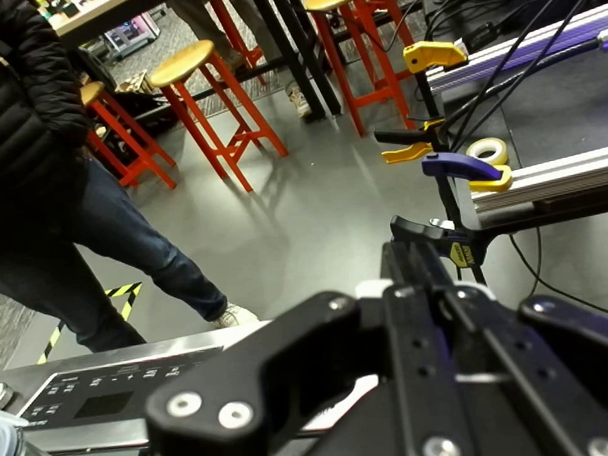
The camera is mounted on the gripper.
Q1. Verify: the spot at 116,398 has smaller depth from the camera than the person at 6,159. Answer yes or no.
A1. yes

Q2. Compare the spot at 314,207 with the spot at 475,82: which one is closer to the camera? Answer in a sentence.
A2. The spot at 475,82 is nearer the lens.

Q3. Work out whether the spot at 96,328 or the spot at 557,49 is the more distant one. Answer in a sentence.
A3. The more distant is the spot at 96,328.

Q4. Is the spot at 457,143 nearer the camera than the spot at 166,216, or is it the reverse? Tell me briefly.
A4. The spot at 457,143, it seems.

